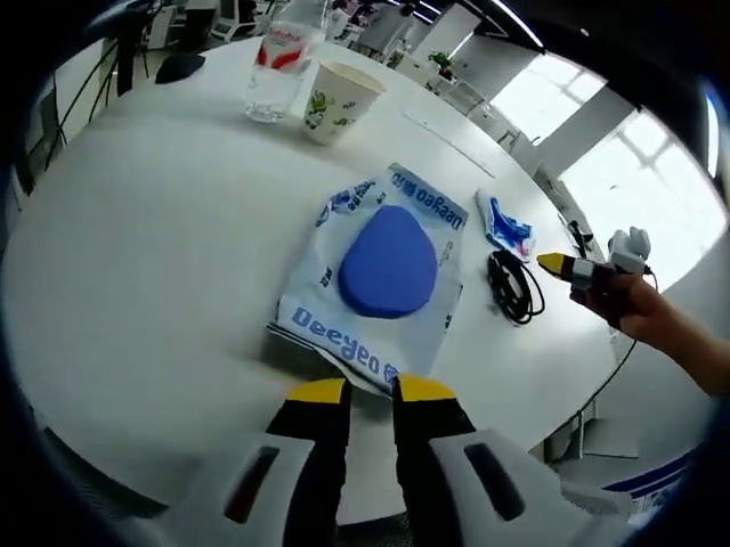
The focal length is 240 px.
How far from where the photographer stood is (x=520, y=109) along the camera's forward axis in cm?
270.6

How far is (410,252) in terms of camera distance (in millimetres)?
197

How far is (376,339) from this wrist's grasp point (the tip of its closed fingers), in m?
0.027

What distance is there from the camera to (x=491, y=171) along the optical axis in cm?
53.5

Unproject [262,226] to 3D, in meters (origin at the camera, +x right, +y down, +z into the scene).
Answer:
(-0.075, -0.031, 0.151)

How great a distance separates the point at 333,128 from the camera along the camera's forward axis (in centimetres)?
20.6

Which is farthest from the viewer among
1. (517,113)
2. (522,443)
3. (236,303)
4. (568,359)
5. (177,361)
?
(517,113)

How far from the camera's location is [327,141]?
22.1cm

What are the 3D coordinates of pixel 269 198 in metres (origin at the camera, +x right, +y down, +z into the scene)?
(-0.077, -0.055, 0.163)

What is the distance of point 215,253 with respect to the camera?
0.125 metres

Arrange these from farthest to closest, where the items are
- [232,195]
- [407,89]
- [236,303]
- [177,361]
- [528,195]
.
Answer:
[528,195]
[407,89]
[232,195]
[236,303]
[177,361]

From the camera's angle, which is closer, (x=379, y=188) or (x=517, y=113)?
(x=379, y=188)

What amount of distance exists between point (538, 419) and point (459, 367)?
0.577 feet

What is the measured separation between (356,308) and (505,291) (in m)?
0.193

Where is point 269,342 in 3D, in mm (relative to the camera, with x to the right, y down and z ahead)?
(-57, 39, 121)

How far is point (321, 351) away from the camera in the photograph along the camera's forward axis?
0.117m

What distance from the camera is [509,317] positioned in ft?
0.837

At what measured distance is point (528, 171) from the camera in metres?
1.355

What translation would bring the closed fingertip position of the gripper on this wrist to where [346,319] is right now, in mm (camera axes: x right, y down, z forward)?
(-14, -21, 20)

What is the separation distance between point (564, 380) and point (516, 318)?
0.659ft

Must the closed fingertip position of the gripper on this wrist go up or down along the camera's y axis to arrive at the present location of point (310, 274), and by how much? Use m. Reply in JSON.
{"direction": "up", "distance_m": 0.049}

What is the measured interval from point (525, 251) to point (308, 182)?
1.236 feet

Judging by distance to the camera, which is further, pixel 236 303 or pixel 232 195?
pixel 232 195

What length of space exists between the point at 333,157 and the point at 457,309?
19.2cm

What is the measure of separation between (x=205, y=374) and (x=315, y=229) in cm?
11.9

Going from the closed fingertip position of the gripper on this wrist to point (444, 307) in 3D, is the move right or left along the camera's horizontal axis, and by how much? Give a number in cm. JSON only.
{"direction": "right", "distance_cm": 6.2}
